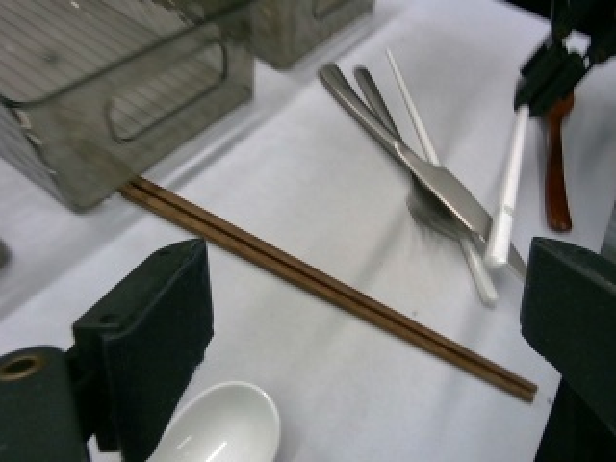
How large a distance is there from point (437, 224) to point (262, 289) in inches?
4.59

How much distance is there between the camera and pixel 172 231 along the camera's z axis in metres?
0.242

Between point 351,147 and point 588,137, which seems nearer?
point 351,147

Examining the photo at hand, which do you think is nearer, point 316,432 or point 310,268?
point 316,432

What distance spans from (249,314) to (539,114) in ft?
0.686

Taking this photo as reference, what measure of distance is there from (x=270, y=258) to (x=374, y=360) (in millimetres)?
78

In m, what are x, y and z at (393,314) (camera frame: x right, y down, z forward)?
(0.046, 0.045, 0.222)

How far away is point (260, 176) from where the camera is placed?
0.272m

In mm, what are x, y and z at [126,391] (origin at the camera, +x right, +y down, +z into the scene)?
(-28, 25, 67)

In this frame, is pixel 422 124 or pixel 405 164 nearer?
pixel 405 164

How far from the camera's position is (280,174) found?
0.274 m

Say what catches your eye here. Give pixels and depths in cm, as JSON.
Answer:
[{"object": "silver steel knife", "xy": [412, 162], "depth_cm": 27.6}, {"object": "glossy white ceramic spoon", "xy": [222, 432], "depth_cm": 18.6}]

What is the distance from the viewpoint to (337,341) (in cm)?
21.5

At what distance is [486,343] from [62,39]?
36.3 cm

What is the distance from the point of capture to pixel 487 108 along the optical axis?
34.2cm

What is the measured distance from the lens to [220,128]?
29.1 centimetres

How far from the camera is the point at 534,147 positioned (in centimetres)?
32.0

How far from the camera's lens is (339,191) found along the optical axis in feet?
0.895
